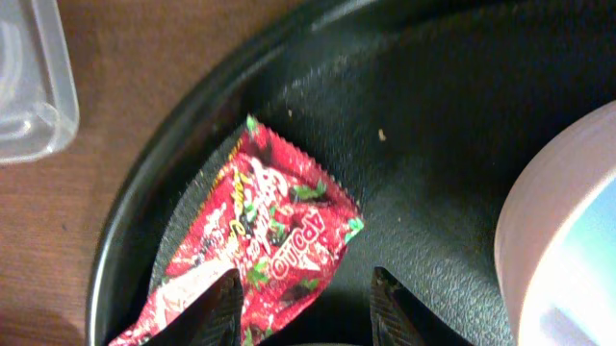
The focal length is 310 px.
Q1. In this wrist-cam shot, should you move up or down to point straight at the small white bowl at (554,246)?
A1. up

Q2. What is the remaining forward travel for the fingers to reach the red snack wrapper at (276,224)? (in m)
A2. about 0.021 m

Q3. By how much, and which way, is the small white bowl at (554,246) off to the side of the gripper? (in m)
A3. 0.052 m to the right

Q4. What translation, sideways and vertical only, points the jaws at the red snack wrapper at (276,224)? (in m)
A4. 0.011 m to the left and 0.007 m up

